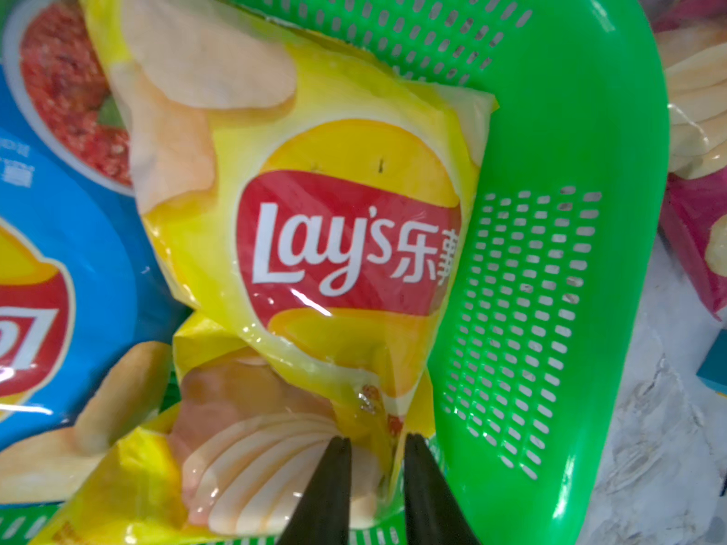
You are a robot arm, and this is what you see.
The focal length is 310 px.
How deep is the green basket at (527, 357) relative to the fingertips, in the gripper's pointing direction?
Estimated 2.4 in.

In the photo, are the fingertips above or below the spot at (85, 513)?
In the photo, the fingertips are above the spot at (85, 513).

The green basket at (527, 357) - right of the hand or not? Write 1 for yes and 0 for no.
1

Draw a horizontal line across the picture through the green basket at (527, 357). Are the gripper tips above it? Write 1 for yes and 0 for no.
0.

